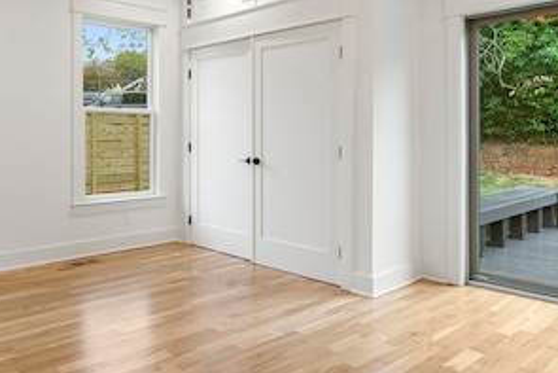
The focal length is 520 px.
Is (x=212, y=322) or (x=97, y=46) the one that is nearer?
(x=212, y=322)

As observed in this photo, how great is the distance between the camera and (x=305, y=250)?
442 centimetres

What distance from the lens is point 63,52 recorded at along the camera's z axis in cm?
434

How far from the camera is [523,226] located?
14.9 feet

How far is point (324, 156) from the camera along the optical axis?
13.9 ft

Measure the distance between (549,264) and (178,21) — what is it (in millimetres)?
3821

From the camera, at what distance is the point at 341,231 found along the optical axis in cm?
416

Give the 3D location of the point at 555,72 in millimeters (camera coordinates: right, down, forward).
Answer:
(1897, -831, 4072)

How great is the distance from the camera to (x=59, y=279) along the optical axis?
3.98 m

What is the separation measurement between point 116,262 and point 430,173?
107 inches

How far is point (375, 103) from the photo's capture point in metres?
3.95

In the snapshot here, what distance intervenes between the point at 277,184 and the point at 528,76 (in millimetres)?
2038

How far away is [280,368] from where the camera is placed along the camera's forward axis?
277cm

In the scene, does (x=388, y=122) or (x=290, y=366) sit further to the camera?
(x=388, y=122)

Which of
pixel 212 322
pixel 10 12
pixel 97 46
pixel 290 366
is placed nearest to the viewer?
pixel 290 366

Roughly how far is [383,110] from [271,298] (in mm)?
1582

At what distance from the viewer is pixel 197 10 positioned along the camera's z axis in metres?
5.05

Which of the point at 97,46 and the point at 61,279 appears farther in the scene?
the point at 97,46

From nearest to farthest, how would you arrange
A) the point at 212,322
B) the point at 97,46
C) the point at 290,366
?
the point at 290,366 → the point at 212,322 → the point at 97,46

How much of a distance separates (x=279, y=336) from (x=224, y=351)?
392 millimetres

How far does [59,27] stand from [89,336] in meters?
2.77

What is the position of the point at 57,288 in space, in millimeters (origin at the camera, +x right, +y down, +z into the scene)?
(-1652, 758, 3749)

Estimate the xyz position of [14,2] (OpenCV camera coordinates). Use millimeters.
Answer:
(-2234, -1545, 3965)
